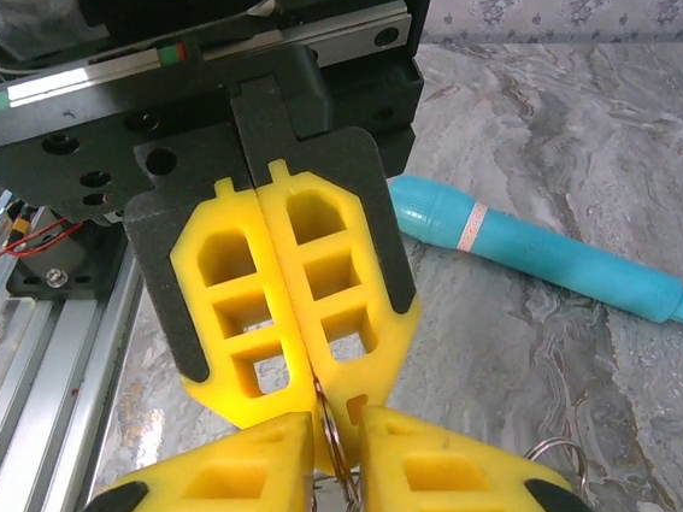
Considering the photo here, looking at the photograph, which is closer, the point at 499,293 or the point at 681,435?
the point at 681,435

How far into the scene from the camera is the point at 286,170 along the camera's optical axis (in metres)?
0.094

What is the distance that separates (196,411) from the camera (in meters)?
0.270

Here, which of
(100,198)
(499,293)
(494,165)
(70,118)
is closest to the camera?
(70,118)

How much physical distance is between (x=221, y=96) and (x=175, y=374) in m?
0.228

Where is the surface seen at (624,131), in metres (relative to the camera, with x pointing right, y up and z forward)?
(0.279, 0.123, 0.466)

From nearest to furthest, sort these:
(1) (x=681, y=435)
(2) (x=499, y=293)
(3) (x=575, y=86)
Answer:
(1) (x=681, y=435)
(2) (x=499, y=293)
(3) (x=575, y=86)

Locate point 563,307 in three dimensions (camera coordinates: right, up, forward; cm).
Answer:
(15.2, -3.6, 32.5)

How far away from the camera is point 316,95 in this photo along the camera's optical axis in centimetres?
9.6

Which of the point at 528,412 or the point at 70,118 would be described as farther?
the point at 528,412

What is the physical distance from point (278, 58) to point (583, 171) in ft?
1.312

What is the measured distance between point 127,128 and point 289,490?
76 mm

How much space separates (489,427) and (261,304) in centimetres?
21.7

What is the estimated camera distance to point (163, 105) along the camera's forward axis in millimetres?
94

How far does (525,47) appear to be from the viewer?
1.888ft

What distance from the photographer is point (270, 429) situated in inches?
3.20

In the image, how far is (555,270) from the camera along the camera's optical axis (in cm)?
31.8

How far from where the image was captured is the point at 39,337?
0.297 m

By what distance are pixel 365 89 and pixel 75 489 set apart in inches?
9.88

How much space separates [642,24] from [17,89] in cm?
75.5

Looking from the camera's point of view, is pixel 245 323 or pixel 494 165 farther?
pixel 494 165

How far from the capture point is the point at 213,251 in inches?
3.81

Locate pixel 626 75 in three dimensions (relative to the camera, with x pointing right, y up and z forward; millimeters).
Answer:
(327, 207, 539)
